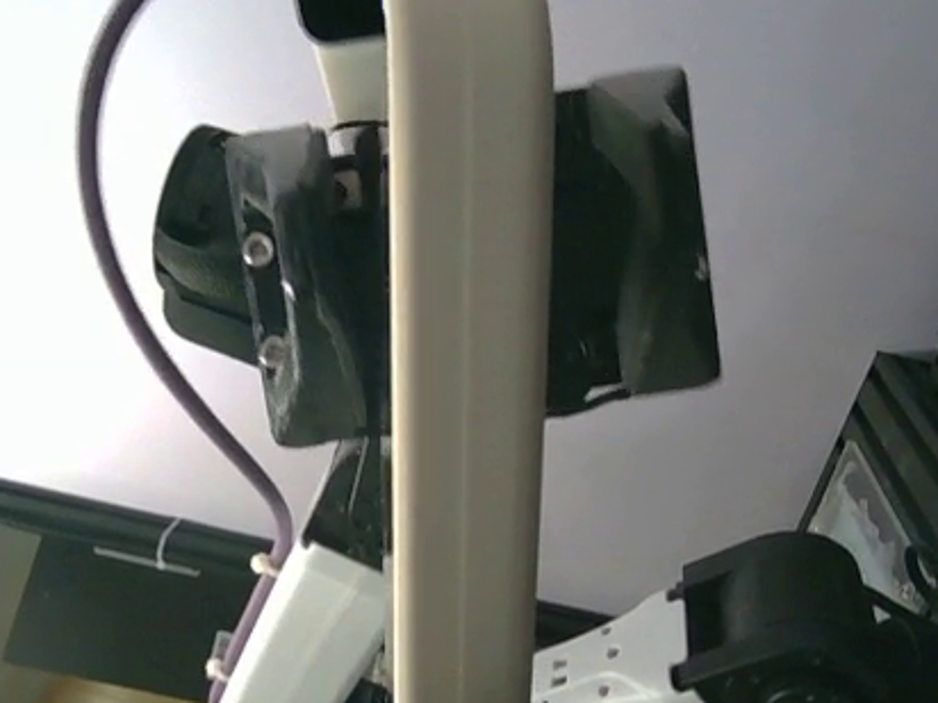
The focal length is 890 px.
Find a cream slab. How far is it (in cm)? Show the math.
Location: (470, 356)
Edges: (395, 471), (541, 470)
Size in pixels = √((541 − 395)² + (471 − 470)²) = 146 px
True size ≈ 1.2 cm
Depth = focal length × true size / size in pixels = 890 × 1.2 / 146 = 7.3 cm
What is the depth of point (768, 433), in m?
0.69
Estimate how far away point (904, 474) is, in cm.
55.2
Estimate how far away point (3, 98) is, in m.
0.62
